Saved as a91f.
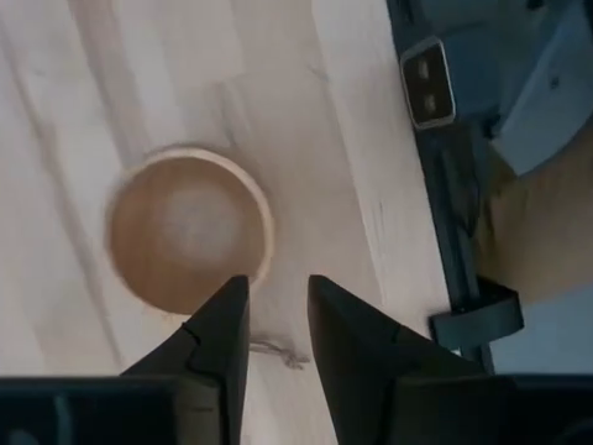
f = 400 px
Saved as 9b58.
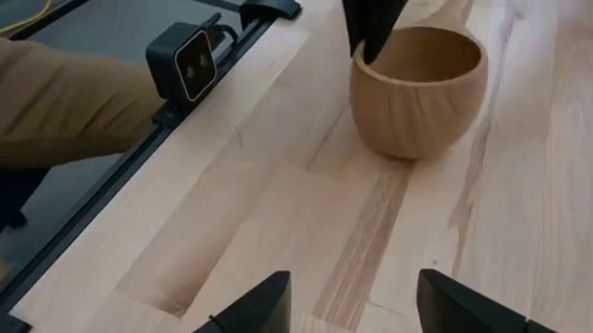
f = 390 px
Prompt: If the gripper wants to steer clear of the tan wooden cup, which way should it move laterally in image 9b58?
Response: left

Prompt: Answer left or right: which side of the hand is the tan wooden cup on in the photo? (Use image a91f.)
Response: left

